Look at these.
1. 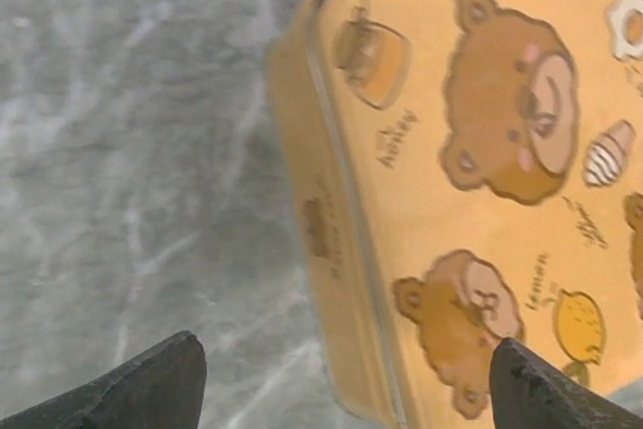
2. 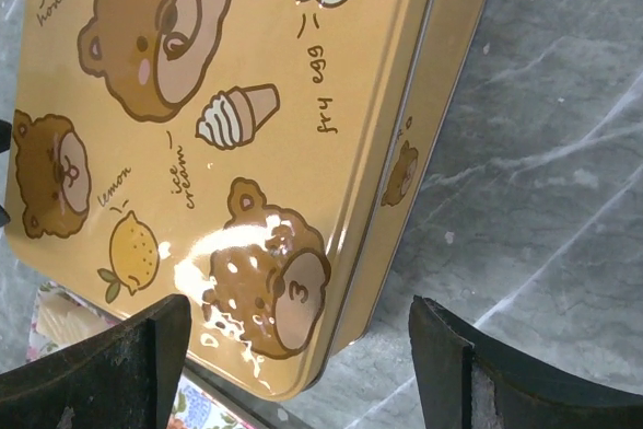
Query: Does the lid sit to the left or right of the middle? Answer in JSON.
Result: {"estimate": "left"}
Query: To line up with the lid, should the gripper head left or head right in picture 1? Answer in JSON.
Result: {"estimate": "right"}
